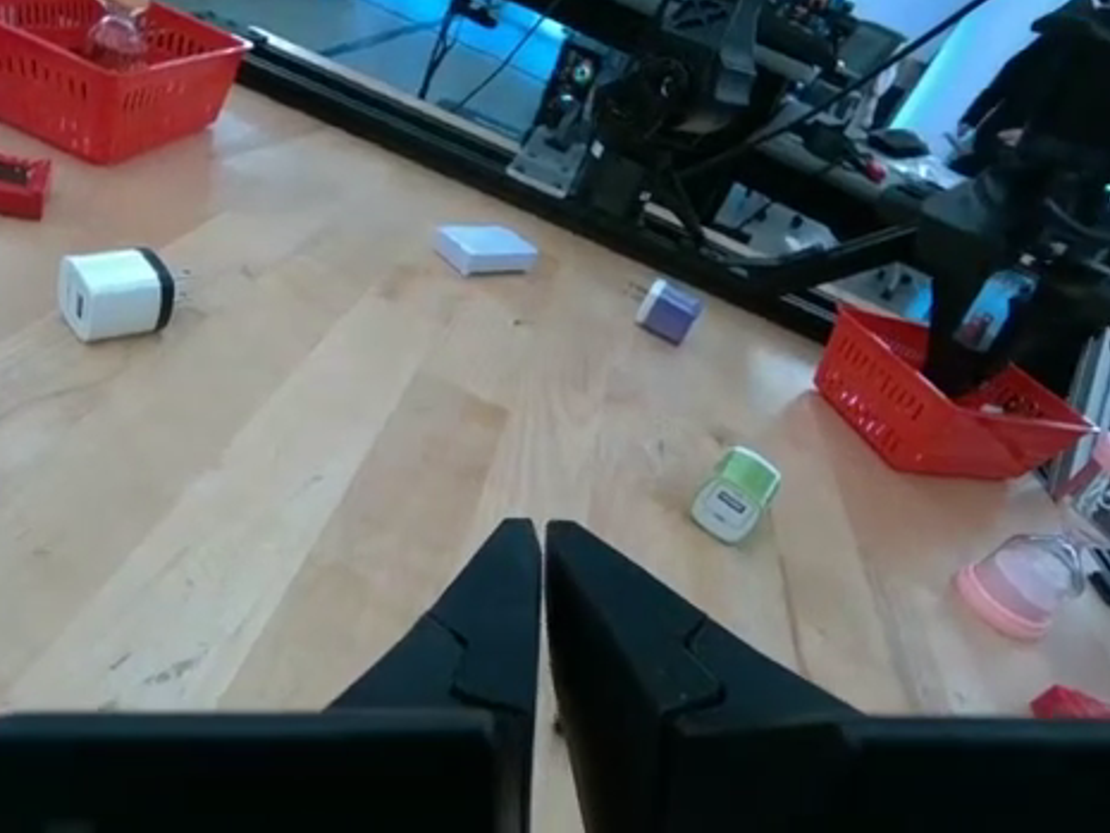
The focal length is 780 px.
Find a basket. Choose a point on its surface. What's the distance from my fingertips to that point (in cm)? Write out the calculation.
Where the fingertips would meet: pixel (538, 548), depth ≈ 11.0 cm
Basket: pixel (934, 437), depth ≈ 45.6 cm
Forward = object depth − fingertip depth = 45.6 − 11.0 = 34.6 cm
Right of the fingertips ≈ 26.7 cm
Down from the fingertips ≈ -0.4 cm
Distance = √(forward² + right² + down²) = √(34.6² + 26.7² + (-0.4)²) = 43.7 cm
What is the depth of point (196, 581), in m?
0.23
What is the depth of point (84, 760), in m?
0.04
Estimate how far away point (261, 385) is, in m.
0.32
